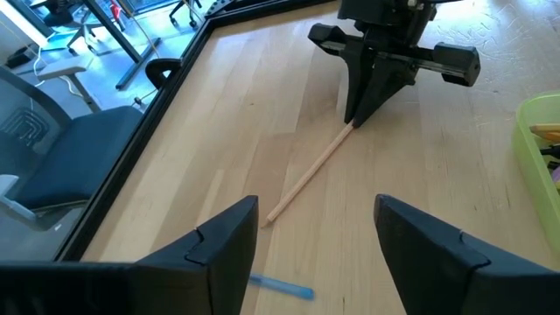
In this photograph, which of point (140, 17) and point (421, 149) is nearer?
point (421, 149)

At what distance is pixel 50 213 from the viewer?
1.153m

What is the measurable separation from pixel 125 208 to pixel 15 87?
139.4 centimetres

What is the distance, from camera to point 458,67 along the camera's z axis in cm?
25.4

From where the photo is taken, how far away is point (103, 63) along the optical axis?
10.889 ft

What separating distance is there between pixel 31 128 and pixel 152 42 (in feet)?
7.327

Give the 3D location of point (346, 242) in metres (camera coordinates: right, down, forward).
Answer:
(0.057, 0.072, 0.251)

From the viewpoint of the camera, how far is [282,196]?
303 mm

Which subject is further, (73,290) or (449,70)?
(449,70)

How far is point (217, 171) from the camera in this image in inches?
13.99

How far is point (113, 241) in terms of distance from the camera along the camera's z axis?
0.342 meters

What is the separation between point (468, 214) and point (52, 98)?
5.888ft

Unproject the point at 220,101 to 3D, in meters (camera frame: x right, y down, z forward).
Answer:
(-0.097, -0.094, 0.446)

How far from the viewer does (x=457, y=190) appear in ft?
0.813

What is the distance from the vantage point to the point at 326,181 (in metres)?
0.296

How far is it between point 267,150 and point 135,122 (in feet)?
3.701

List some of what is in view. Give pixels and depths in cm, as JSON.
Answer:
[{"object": "pencil", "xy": [305, 175], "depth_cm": 30.8}, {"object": "pen", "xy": [280, 287], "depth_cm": 24.6}]

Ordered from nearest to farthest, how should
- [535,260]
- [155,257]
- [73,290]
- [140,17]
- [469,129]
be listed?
[73,290] < [155,257] < [535,260] < [469,129] < [140,17]
